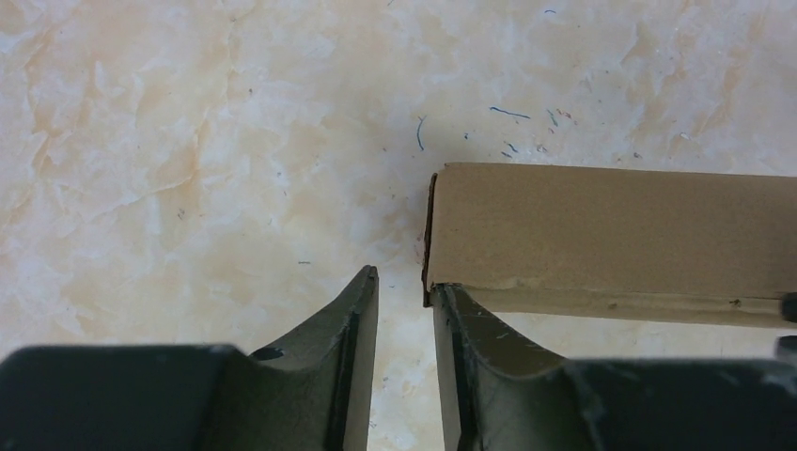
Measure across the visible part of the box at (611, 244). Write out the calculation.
True span ~ 5.1 cm
Opposite edges: (608, 317), (615, 169)
Apparent span = sqrt((615 - 608)**2 + (317 - 169)**2) = 148 px
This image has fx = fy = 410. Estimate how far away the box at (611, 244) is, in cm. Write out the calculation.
Distance = focal length * true span / apparent span = 410 * 5.1 / 148 = 14.1 cm
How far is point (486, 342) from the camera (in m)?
0.081
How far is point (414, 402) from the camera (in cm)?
24.1
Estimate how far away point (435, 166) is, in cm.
24.3
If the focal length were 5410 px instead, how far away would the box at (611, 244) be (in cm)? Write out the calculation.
Distance = focal length * true span / apparent span = 5410 * 5.1 / 148 = 186.4 cm
